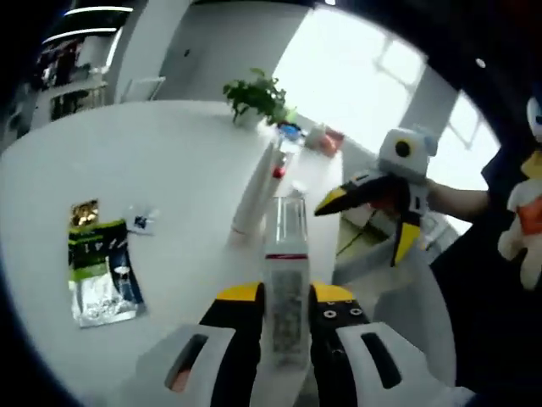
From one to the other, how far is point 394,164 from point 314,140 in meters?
1.013

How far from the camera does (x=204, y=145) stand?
1.811ft

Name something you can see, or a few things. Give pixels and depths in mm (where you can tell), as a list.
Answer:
- small packet (139, 222): 235 mm
- stuffed toy (529, 211)
- white round table (169, 170): 375 mm
- clear bottle (285, 254)
- potted plant (254, 94): 801 mm

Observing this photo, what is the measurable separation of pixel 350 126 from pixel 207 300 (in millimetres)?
2447

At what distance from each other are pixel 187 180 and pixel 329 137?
3.963 ft

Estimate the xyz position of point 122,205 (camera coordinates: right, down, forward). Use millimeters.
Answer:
(-276, 5, 238)

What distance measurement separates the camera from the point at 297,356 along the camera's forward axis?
3.27 inches

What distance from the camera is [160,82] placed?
89.5cm

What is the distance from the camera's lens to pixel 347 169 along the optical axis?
7.374 feet

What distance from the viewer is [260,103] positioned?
82.1cm

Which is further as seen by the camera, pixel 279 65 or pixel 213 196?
pixel 279 65

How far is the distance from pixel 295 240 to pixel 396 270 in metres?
0.262

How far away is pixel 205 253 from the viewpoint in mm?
260

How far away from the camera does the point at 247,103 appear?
2.708ft

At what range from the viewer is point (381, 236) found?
2.350 m

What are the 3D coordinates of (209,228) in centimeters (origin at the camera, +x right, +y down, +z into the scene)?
(-11.5, 4.5, 30.1)

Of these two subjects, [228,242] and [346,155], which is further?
[346,155]

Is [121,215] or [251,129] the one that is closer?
[121,215]
